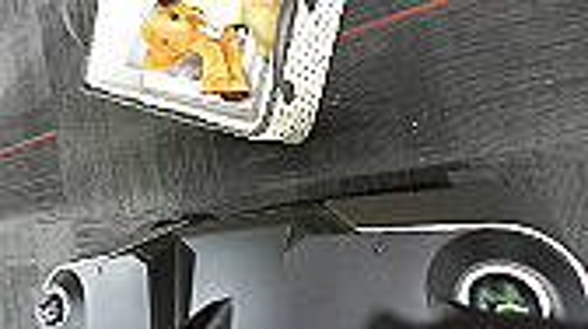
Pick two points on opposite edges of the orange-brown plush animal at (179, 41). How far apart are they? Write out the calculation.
Real span ≈ 13.7 cm
Endpoints: (145, 26), (238, 67)
Span in pixels = √((238 - 145)² + (67 - 26)²) = 102 px
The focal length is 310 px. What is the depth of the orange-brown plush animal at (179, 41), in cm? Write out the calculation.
Depth = focal length · real span / span in pixels = 310 · 13.7 / 102 = 41.6 cm
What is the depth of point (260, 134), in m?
0.430
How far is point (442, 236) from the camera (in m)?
0.247
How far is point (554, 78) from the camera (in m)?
0.420
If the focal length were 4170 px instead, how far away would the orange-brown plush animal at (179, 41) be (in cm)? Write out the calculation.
Depth = focal length · real span / span in pixels = 4170 · 13.7 / 102 = 560.1 cm
